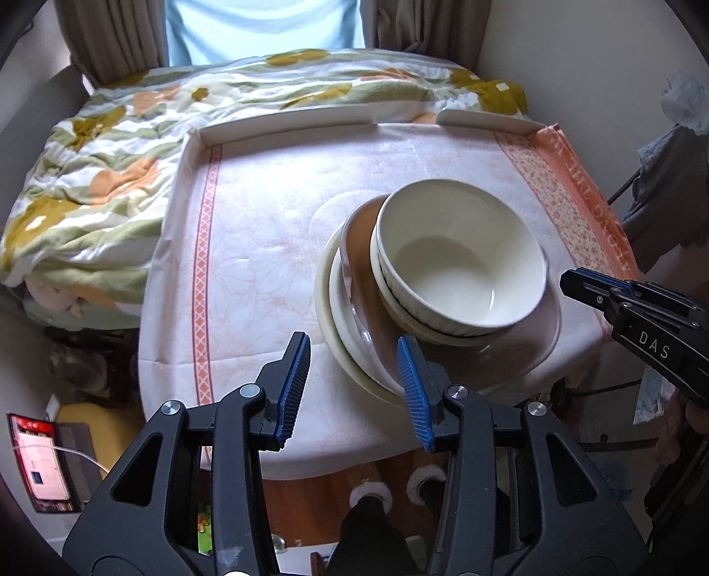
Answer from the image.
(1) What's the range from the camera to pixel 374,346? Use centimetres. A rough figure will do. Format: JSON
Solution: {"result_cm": 14}
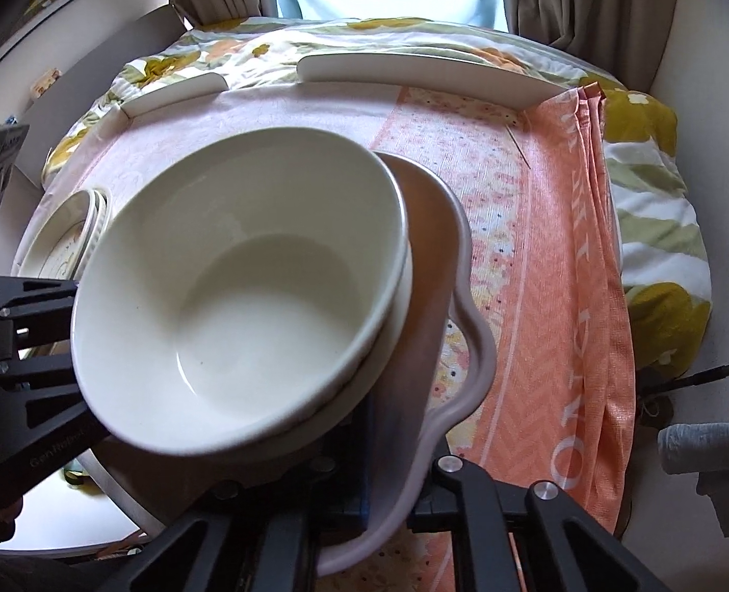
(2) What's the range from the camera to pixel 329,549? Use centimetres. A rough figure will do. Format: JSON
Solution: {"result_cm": 6}
